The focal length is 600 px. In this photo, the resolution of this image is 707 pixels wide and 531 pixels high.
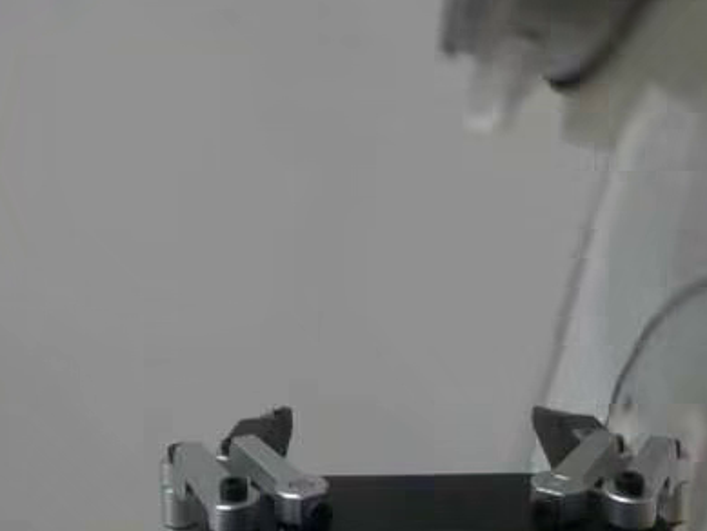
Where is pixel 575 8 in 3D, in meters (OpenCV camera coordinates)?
(0.101, -0.117, 0.272)

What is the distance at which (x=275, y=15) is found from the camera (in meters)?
0.62

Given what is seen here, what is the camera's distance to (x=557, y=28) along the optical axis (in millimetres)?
285

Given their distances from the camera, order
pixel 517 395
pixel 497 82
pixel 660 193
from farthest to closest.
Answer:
pixel 517 395 > pixel 660 193 > pixel 497 82

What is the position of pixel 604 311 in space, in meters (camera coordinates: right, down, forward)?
(0.241, 0.044, 0.565)

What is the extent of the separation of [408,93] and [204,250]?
0.904ft

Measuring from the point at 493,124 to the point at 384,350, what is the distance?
1.311ft

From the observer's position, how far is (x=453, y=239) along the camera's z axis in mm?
654

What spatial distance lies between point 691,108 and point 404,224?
0.958 ft

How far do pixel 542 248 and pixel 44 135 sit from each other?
0.55 m

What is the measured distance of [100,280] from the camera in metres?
0.67

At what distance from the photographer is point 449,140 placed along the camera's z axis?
0.64 meters

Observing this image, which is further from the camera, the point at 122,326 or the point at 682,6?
the point at 122,326

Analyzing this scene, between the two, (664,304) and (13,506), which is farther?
(13,506)

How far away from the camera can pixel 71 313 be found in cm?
68.2

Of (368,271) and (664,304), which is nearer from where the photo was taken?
(664,304)

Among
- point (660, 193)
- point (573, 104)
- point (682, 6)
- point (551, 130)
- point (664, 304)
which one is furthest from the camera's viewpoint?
point (551, 130)

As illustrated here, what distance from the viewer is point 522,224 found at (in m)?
0.65

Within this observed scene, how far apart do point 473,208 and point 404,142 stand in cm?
10.2

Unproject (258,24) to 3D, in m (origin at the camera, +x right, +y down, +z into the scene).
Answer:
(-0.095, -0.244, 0.619)

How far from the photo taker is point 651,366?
17.96 inches

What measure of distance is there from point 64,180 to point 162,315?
17.7 cm

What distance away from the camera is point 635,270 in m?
0.52
